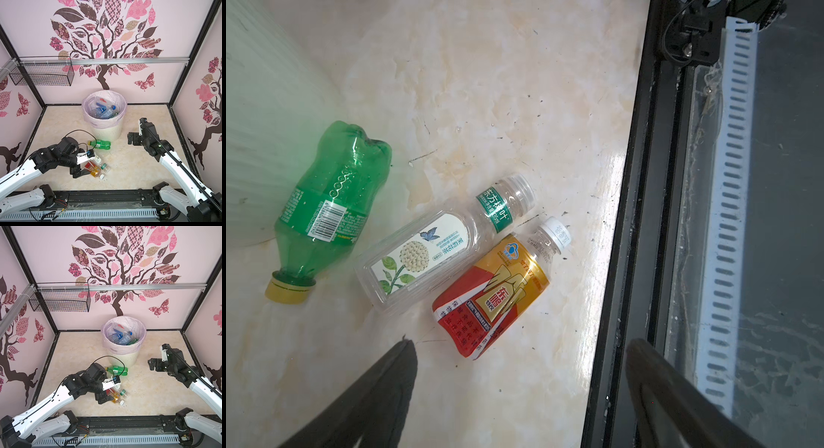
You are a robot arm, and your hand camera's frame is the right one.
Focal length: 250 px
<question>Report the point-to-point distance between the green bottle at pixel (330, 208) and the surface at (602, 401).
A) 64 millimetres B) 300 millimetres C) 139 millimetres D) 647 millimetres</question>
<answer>B) 300 millimetres</answer>
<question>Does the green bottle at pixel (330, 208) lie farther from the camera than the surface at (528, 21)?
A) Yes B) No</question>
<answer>B) No</answer>
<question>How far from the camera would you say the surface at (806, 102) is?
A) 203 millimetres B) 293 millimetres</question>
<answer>B) 293 millimetres</answer>
